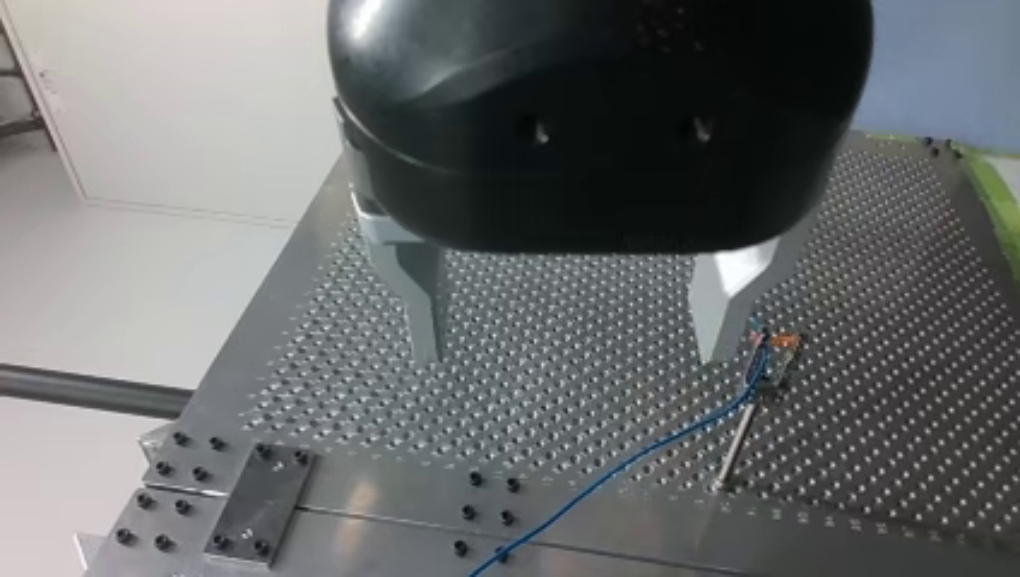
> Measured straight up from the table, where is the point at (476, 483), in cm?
It's 0.0cm up.
